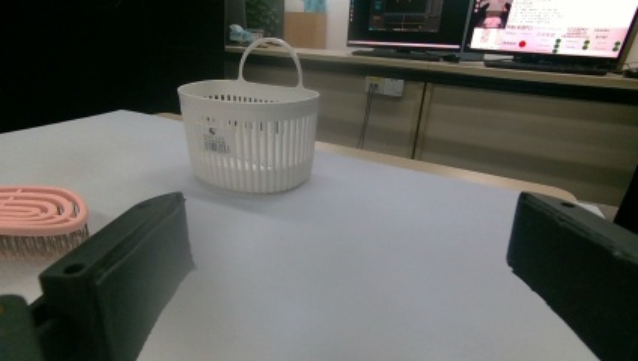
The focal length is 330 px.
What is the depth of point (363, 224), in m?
0.312
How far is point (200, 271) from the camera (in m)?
0.243
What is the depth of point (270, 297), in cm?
22.3
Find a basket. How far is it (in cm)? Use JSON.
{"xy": [249, 119], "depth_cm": 32.0}
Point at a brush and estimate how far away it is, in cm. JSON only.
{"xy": [42, 211], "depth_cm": 24.9}
